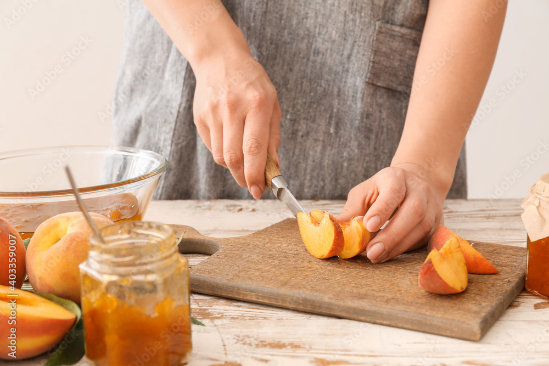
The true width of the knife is 2.0 cm.
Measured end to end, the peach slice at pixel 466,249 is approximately 7.2 cm.
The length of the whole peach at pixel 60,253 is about 7.2 cm.
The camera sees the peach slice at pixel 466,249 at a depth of 69.9 cm.
